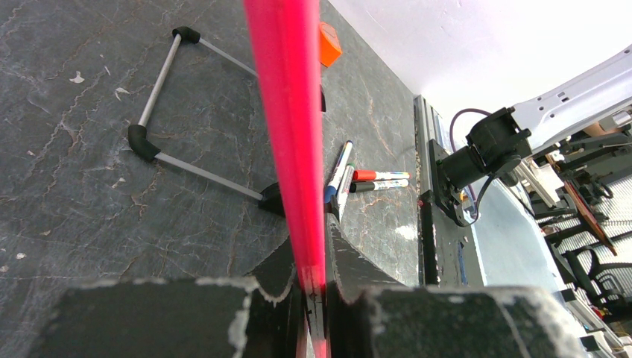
In this image, is the spot at pixel (194, 16) over 80 cm away from the camera? (Y/N) Answer: N
In this image, is the spot at pixel (247, 121) over 70 cm away from the camera? (Y/N) Answer: N
In this image, is the spot at pixel (31, 139) over 40 cm away from the camera? (Y/N) Answer: N
In this image, is the spot at pixel (119, 20) over 60 cm away from the camera? (Y/N) Answer: N
In this image, is the spot at pixel (174, 274) over 7 cm away from the camera? (Y/N) Answer: Y
In this image, is the spot at pixel (306, 232) over 4 cm away from the camera? (Y/N) Answer: Y
Is the spot at pixel (77, 218) more distant from the camera than 30 cm? (Y/N) Answer: N
